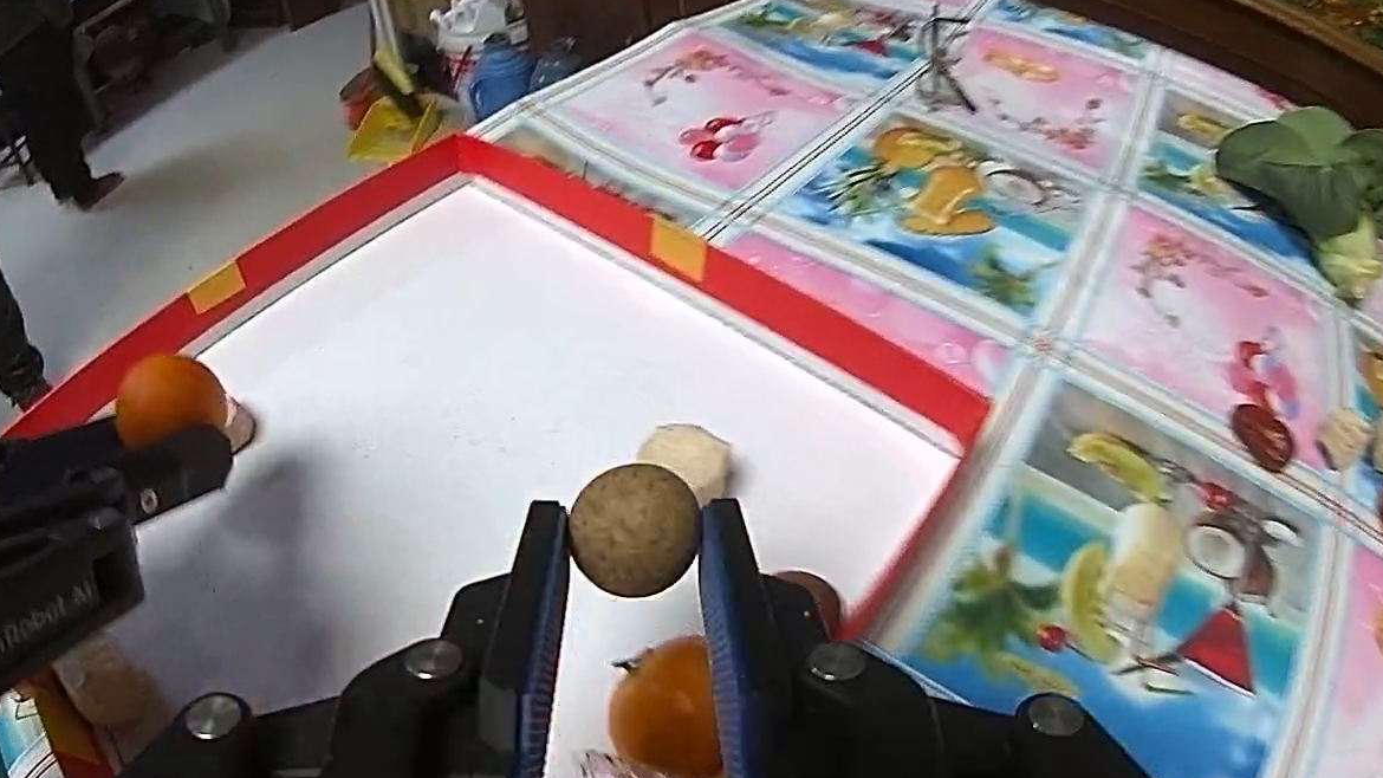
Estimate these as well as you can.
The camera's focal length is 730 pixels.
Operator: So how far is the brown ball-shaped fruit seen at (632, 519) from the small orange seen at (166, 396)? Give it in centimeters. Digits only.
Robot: 13.9
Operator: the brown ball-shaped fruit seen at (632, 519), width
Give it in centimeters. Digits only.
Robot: 1.9
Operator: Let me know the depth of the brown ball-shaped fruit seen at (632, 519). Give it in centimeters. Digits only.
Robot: 10.3
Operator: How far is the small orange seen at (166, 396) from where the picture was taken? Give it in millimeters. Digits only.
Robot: 166
